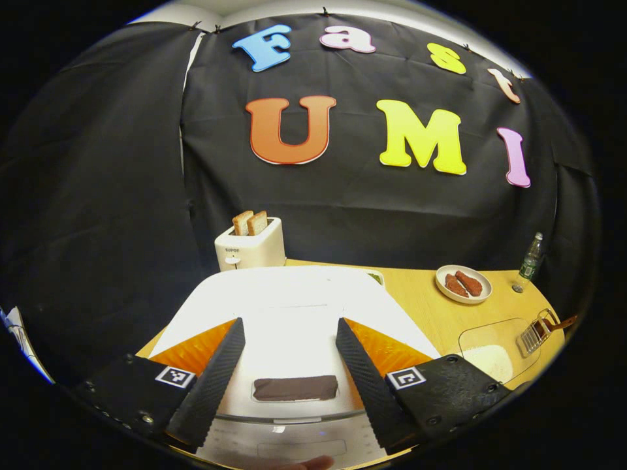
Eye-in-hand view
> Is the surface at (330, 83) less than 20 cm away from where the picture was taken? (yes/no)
no
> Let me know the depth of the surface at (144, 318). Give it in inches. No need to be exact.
approx. 22 in
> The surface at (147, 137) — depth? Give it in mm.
approx. 478 mm
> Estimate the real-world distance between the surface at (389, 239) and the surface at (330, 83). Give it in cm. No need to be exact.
approx. 71 cm
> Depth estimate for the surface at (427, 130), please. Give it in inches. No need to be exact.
approx. 24 in
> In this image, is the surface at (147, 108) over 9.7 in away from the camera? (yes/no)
yes
